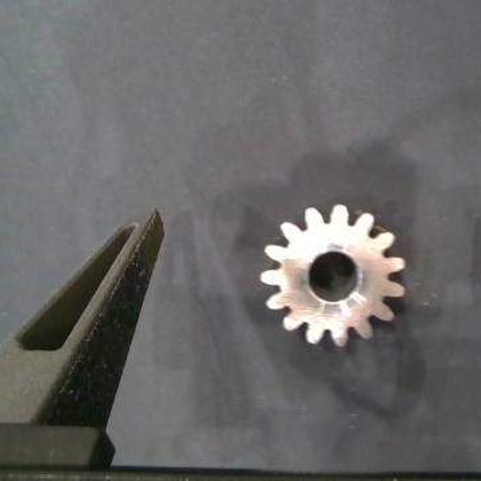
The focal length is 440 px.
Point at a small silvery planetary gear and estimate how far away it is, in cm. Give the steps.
Position in the image: (332, 281)
Opposite edges: (332, 209), (332, 340)
Span in pixels = 340 - 209 = 131 px
Physical span ≈ 4.3 cm
Distance = focal length · physical span / span in pixels = 440 · 4.3 / 131 = 14.4 cm
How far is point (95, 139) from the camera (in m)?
0.151
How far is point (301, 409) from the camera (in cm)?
15.9
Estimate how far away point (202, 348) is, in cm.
15.8
